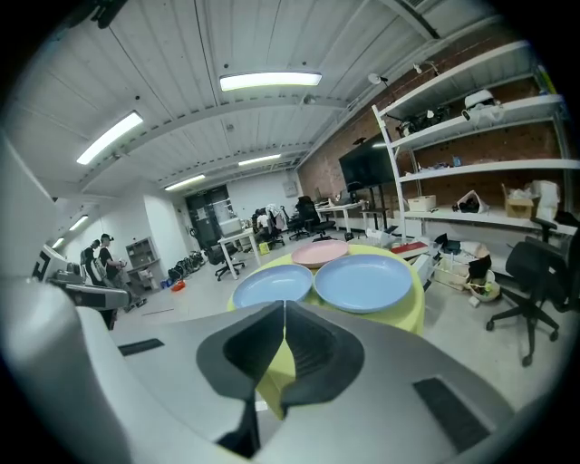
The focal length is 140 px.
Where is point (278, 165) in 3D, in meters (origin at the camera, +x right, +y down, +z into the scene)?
(-0.328, -2.677, 4.947)

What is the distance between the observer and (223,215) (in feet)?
16.033

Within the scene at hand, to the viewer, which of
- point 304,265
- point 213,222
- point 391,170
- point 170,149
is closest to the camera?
point 304,265

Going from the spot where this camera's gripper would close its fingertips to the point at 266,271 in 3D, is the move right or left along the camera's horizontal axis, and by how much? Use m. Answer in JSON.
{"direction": "left", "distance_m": 0.069}

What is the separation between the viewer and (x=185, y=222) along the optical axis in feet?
14.528

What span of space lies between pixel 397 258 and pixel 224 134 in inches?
134.04

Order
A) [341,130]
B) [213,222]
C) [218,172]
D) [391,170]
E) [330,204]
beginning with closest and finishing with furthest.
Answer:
[391,170] → [341,130] → [330,204] → [218,172] → [213,222]

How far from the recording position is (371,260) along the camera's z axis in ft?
1.292

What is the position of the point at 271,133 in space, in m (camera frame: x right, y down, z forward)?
(-0.383, -2.462, 2.880)

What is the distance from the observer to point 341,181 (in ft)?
10.511

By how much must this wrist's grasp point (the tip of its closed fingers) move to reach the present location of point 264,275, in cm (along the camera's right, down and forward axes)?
(-7.8, 10.0, 38.3)

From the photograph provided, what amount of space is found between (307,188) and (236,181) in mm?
2705

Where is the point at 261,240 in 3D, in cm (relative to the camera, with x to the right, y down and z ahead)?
(-72.7, 17.3, 381.7)

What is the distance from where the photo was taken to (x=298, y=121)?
2624 millimetres

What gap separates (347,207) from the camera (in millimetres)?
2470

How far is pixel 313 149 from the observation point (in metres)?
3.690

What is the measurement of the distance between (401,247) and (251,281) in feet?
3.635

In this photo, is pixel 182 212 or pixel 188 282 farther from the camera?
pixel 182 212

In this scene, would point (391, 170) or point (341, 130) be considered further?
point (341, 130)

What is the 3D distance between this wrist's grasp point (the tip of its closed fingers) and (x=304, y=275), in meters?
0.330

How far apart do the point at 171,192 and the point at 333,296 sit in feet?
18.354

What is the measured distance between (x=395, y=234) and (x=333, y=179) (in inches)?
84.64

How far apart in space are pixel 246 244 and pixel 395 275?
14.296ft

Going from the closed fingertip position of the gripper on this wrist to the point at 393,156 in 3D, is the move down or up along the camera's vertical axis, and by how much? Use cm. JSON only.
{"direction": "up", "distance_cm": 96.9}

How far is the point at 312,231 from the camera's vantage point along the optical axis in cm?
273.8

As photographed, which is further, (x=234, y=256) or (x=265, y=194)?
(x=265, y=194)

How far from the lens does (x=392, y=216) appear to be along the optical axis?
2099mm
